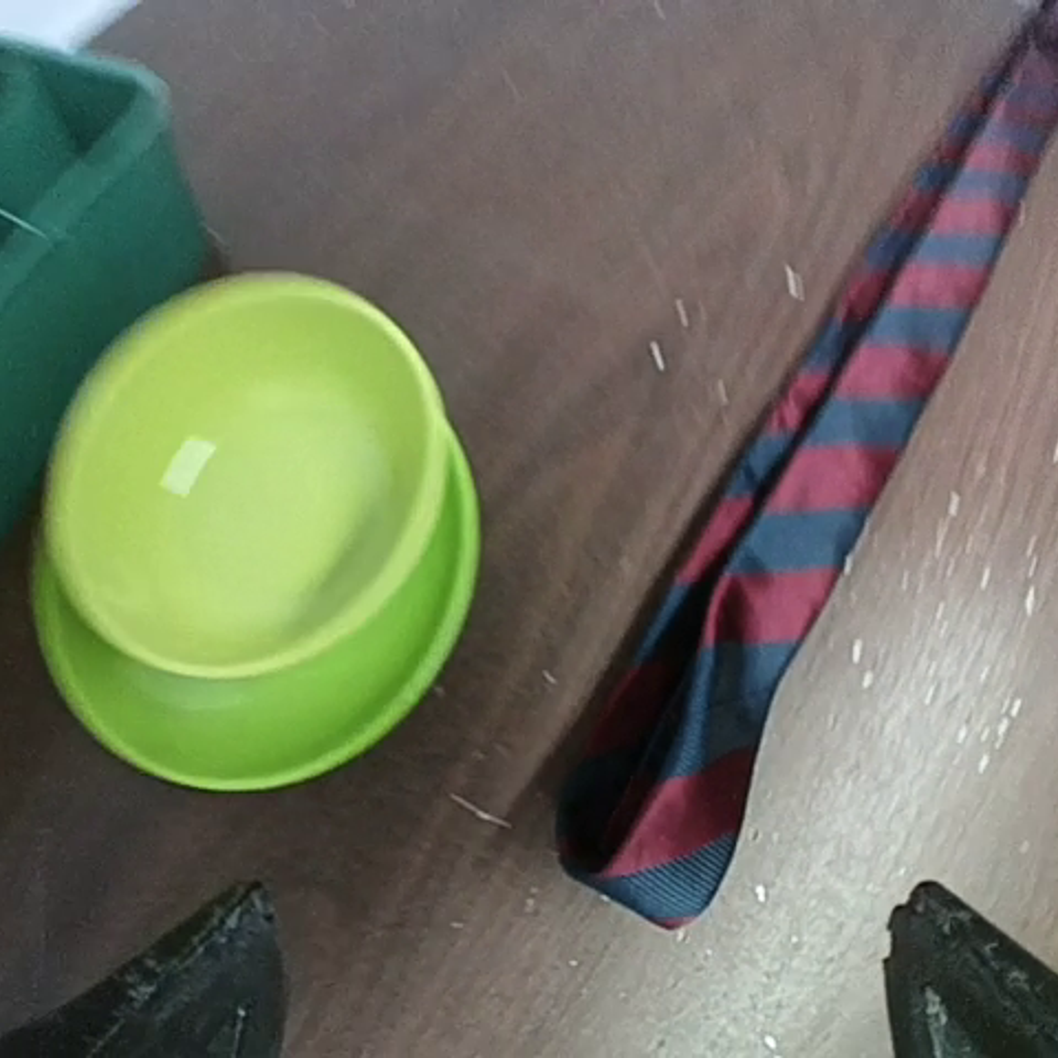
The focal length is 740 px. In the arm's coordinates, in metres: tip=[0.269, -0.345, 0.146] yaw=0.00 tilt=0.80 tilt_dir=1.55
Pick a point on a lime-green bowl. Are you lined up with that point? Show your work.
Lime-green bowl: at (243, 497)
Spot straight below the gripper: (580, 888)
Offset right in the picture ≈ -0.107 m
Offset up in the picture ≈ 0.110 m
Picture right, in the arm's axes = (cos(yaw), sin(yaw)) = (cos(0.00), sin(0.00)) = (1.000, 0.000)
Picture up, in the arm's axes = (-sin(yaw), cos(yaw)) = (0.000, 1.000)
Move = offset right * picture right + offset up * picture up = -0.107 * (1.000, 0.000) + 0.110 * (0.000, 1.000) = (-0.107, 0.110) m
Target = tip + move = (0.269, -0.345) + (-0.107, 0.110) = (0.162, -0.235) m
Length of the move = sqrt((-0.107)^2 + 0.110^2) = 0.153 m
Lined up (within 0.02 m)? 0.153 >= 0.02, so no
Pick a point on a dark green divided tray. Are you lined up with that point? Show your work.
Dark green divided tray: at (71, 203)
Spot straight below the gripper: (580, 888)
Offset right in the picture ≈ -0.157 m
Offset up in the picture ≈ 0.176 m
Picture right, in the arm's axes = (cos(yaw), sin(yaw)) = (cos(0.00), sin(0.00)) = (1.000, 0.000)
Picture up, in the arm's axes = (-sin(yaw), cos(yaw)) = (0.000, 1.000)
Move = offset right * picture right + offset up * picture up = -0.157 * (1.000, 0.000) + 0.176 * (0.000, 1.000) = (-0.157, 0.176) m
Target = tip + move = (0.269, -0.345) + (-0.157, 0.176) = (0.112, -0.169) m
Length of the move = sqrt((-0.157)^2 + 0.176^2) = 0.236 m
Lined up (within 0.02 m)? 0.236 >= 0.02, so no
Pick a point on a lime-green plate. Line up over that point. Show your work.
Lime-green plate: at (258, 732)
Spot straight below the gripper: (580, 888)
Offset right in the picture ≈ -0.097 m
Offset up in the picture ≈ 0.038 m
Picture right, in the arm's axes = (cos(yaw), sin(yaw)) = (cos(0.00), sin(0.00)) = (1.000, 0.000)
Picture up, in the arm's axes = (-sin(yaw), cos(yaw)) = (0.000, 1.000)
Move = offset right * picture right + offset up * picture up = -0.097 * (1.000, 0.000) + 0.038 * (0.000, 1.000) = (-0.097, 0.038) m
Target = tip + move = (0.269, -0.345) + (-0.097, 0.038) = (0.172, -0.307) m
Length of the move = sqrt((-0.097)^2 + 0.038^2) = 0.104 m
Lined up before moving (within 0.02 m)? 0.104 >= 0.02, so no
